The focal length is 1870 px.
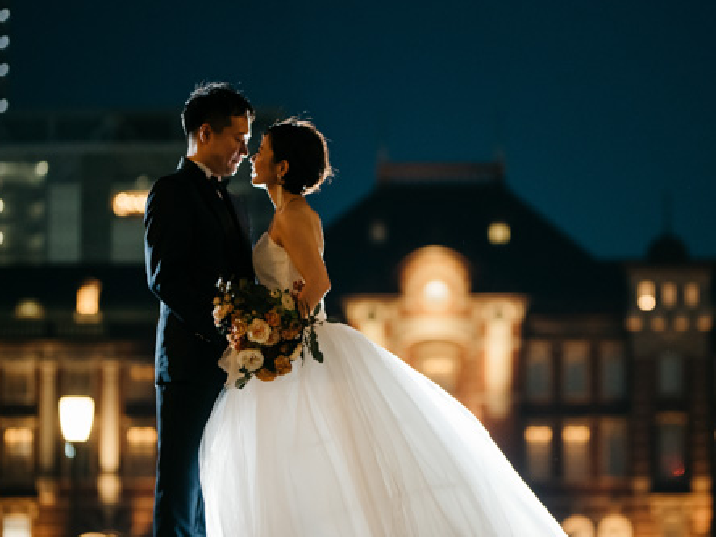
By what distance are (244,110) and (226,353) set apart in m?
0.98

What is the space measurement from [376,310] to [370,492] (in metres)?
54.8

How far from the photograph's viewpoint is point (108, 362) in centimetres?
6424

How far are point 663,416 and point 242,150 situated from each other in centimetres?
5561

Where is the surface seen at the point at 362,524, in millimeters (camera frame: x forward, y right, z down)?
(7002, 16, 956)

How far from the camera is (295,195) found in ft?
24.6

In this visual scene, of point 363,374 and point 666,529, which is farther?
point 666,529

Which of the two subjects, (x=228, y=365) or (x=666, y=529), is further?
(x=666, y=529)

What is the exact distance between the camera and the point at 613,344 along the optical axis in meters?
62.9

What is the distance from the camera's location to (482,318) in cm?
6230

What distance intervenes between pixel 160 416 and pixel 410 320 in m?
54.6

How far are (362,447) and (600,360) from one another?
56276 millimetres

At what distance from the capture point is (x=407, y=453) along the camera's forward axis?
719 cm

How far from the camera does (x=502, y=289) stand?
6244 cm

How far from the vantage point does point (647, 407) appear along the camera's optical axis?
2438 inches

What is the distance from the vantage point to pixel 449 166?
2675 inches

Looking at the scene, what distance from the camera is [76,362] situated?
64451 millimetres

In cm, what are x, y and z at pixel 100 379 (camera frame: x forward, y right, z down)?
(6429, -874, 378)

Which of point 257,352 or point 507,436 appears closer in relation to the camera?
point 257,352

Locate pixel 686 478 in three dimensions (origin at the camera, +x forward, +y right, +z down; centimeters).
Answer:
(6090, 1073, 687)

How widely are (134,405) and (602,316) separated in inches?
633
